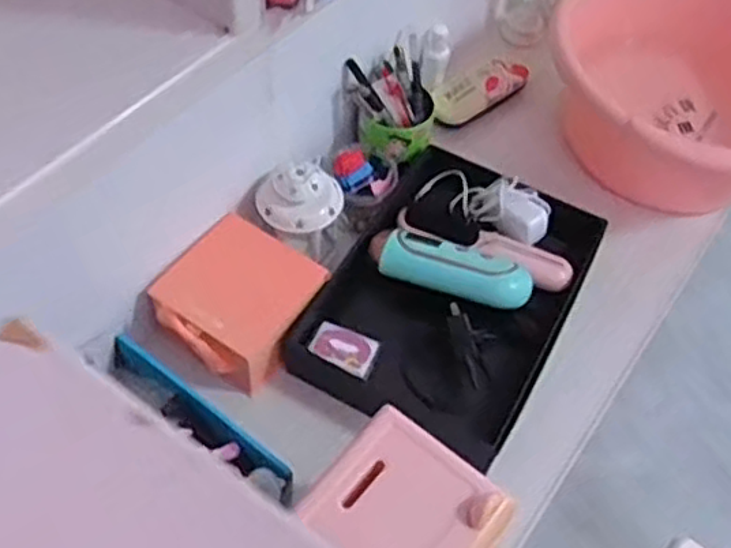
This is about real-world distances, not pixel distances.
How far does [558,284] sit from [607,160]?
7.17 inches

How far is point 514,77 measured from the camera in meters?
1.008

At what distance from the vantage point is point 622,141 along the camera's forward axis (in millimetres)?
853

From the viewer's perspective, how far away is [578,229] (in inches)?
33.78

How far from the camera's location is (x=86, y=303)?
719mm

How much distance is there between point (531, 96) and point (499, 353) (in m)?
0.413

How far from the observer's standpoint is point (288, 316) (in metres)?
0.783

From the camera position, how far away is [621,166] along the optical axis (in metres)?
0.891

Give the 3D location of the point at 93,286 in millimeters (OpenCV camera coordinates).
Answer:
(-243, 11, 720)

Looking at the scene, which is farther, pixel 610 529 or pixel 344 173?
pixel 610 529

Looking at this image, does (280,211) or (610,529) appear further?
(610,529)

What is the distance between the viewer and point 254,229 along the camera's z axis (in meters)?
0.792

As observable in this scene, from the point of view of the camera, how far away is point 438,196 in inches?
35.68

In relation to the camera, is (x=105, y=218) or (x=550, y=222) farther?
(x=550, y=222)

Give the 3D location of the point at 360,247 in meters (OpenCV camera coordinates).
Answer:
(-0.005, -0.027, 0.808)

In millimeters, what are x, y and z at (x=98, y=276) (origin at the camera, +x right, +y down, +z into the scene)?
(-238, 1, 719)

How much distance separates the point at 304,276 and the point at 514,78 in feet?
1.357

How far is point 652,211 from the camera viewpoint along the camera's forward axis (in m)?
0.907

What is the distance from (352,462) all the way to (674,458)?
1222 millimetres

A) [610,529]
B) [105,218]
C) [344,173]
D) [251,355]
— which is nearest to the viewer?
[105,218]

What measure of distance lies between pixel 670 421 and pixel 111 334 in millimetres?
1219

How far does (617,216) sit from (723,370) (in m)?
0.897

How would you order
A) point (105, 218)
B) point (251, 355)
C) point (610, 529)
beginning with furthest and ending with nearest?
point (610, 529), point (251, 355), point (105, 218)
